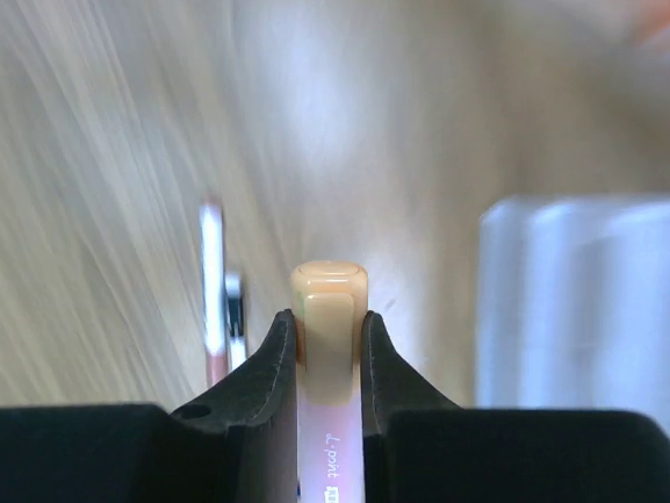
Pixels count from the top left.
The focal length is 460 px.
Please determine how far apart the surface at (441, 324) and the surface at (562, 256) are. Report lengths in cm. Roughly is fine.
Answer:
10 centimetres.
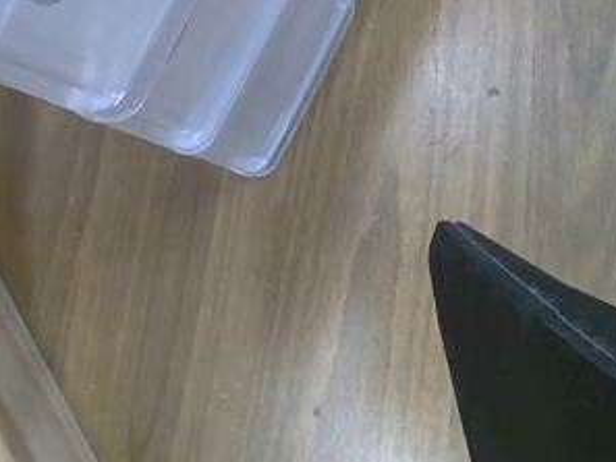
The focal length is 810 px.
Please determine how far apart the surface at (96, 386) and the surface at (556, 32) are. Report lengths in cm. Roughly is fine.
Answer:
22 centimetres.
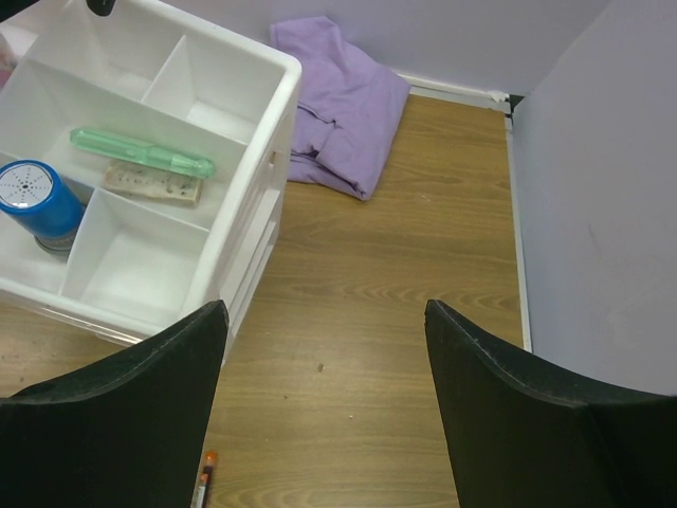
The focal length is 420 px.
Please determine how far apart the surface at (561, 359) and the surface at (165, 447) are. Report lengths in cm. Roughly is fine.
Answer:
51 centimetres.
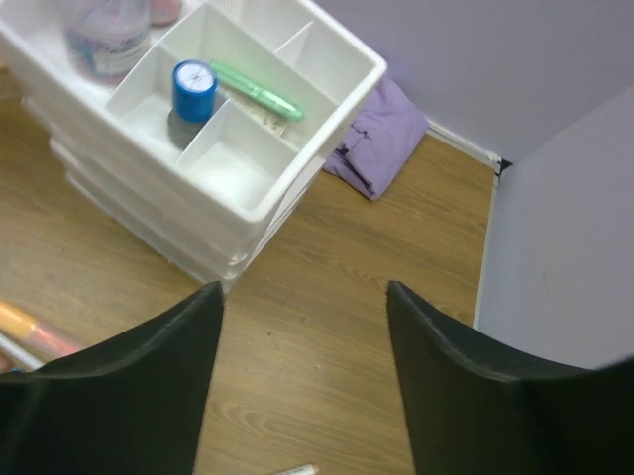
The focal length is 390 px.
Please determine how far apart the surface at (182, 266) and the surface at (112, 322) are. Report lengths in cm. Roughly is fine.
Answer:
9 centimetres.
